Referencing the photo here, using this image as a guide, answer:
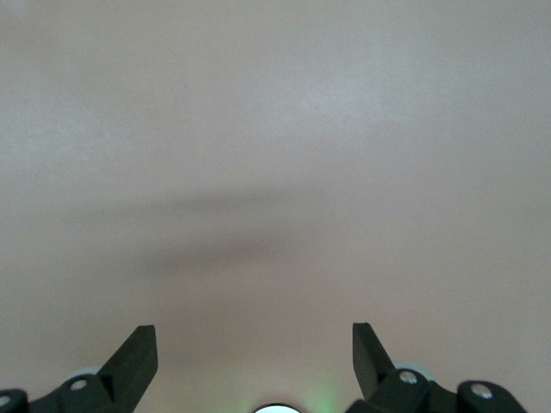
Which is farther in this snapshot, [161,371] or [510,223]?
[161,371]

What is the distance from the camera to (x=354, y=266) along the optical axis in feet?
2.082

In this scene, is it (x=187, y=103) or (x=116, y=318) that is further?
(x=116, y=318)

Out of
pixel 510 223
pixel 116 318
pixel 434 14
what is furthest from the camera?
pixel 116 318

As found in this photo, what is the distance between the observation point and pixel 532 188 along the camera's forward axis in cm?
59.5

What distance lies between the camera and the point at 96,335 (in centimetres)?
68.5

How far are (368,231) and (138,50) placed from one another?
0.523 meters

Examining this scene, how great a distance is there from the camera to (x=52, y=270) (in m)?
0.659

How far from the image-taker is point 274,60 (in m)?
0.573

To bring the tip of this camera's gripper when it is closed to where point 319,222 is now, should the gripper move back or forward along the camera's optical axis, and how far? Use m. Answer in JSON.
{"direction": "forward", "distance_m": 0.457}

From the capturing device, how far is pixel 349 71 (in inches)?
22.46

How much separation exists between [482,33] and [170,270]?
0.697m

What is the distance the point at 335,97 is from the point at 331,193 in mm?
168

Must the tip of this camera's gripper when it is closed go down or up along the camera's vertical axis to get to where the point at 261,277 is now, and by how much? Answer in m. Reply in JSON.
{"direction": "down", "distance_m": 0.075}

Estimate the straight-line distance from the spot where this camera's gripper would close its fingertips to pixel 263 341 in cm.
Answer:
55.2

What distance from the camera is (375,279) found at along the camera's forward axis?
63.8cm

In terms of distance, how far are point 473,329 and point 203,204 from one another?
57.9cm

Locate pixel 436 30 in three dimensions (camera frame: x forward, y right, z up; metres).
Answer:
(0.552, 0.265, 0.297)

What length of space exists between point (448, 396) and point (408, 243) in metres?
0.552

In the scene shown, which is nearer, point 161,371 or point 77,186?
point 77,186

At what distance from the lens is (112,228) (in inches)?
25.09

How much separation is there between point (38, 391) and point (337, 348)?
649mm

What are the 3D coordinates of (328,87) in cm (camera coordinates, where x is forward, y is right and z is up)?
(57.7, 8.8, 20.9)

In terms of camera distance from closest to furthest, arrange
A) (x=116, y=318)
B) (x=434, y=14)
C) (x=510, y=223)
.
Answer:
(x=434, y=14), (x=510, y=223), (x=116, y=318)

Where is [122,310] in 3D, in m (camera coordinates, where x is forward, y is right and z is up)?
(0.671, -0.314, -0.208)

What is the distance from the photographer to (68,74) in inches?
23.13

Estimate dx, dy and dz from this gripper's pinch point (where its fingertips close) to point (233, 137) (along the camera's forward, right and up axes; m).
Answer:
(0.434, -0.068, 0.187)
